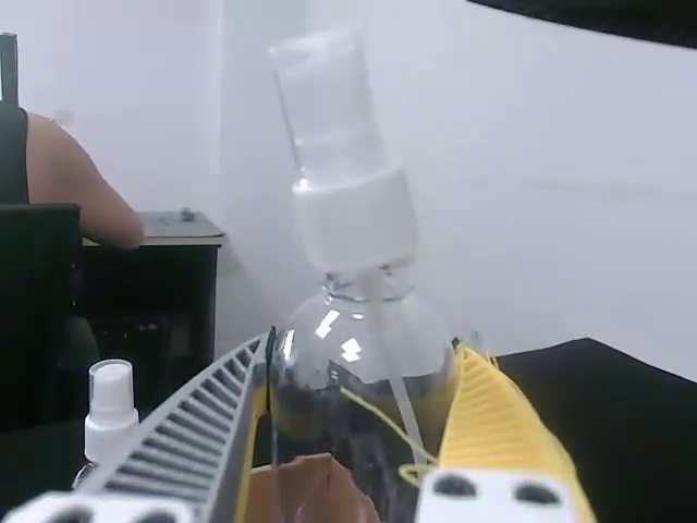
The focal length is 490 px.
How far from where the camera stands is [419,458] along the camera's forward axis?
0.349ft

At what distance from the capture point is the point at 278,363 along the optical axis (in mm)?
116

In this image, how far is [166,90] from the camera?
6.112 feet

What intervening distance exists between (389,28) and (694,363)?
2.805ft

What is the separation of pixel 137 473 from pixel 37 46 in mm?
2136

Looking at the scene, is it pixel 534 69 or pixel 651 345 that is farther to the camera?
pixel 534 69

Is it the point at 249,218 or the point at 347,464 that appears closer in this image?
the point at 347,464

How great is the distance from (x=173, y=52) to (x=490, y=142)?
1421 mm

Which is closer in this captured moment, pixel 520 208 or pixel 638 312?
pixel 638 312

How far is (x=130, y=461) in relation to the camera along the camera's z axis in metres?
0.08

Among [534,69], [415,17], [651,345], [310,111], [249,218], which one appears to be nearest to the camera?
[310,111]

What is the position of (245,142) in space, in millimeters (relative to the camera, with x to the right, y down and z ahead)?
(-326, -404, 1777)

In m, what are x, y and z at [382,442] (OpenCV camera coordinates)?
(0.010, 0.041, 0.107)

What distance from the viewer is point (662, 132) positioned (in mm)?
625

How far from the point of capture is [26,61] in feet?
5.85

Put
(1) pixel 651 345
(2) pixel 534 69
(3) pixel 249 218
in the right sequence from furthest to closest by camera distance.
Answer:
(3) pixel 249 218, (2) pixel 534 69, (1) pixel 651 345

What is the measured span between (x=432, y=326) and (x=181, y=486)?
61mm

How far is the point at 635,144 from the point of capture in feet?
2.14

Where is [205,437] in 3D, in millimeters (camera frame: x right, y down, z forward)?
(-24, 34, 92)

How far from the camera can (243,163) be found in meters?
1.80

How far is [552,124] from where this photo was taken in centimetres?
75.7

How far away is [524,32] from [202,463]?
877 millimetres
